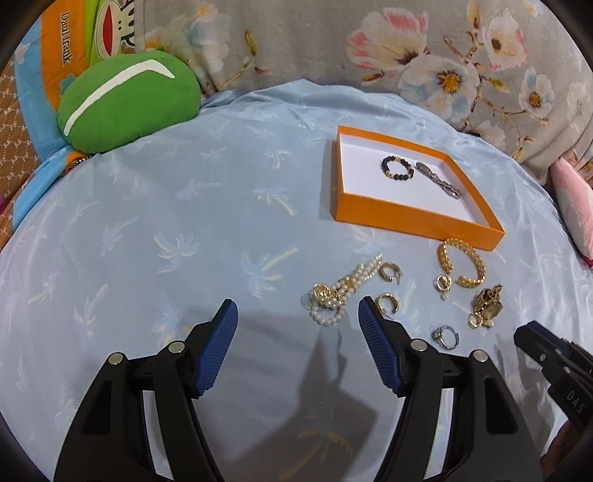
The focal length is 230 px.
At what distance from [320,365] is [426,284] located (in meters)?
0.110

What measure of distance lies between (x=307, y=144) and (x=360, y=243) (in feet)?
0.675

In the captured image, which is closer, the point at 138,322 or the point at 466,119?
the point at 138,322

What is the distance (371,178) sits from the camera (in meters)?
0.273

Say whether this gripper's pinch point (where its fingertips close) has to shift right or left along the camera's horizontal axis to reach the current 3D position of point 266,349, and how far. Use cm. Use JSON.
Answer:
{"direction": "left", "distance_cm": 1.8}

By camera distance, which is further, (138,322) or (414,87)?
(414,87)

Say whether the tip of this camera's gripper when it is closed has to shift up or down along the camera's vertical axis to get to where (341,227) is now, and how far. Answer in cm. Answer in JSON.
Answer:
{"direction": "up", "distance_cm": 4.7}

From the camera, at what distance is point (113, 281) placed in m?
0.138

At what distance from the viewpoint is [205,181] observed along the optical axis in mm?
239

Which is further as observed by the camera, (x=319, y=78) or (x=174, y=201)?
(x=319, y=78)

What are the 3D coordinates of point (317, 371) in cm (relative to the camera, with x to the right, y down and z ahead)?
(1.2, 7.6, 11.7)

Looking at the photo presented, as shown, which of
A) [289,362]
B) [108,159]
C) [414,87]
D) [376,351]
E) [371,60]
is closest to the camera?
[376,351]

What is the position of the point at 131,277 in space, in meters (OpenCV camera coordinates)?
(-0.131, 0.029, 0.145)

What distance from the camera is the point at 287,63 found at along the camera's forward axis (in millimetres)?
406

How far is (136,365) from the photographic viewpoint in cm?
6.5

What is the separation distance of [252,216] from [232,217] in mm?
18

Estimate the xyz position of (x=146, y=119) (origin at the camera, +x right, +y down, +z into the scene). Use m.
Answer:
(-0.298, -0.243, 0.334)

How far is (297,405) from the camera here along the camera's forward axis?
10.2cm

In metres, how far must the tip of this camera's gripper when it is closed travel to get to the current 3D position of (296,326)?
0.020

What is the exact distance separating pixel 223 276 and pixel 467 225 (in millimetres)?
232

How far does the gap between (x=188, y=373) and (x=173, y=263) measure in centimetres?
11.5

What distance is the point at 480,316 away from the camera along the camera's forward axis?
0.459 feet

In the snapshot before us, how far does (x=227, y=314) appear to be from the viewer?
107 millimetres

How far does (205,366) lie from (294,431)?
0.067 m

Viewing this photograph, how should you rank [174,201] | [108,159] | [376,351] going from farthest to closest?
[108,159]
[174,201]
[376,351]

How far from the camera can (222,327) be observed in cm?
9.9

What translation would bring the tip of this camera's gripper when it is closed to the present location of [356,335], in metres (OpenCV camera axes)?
(0.038, 0.026, 0.004)
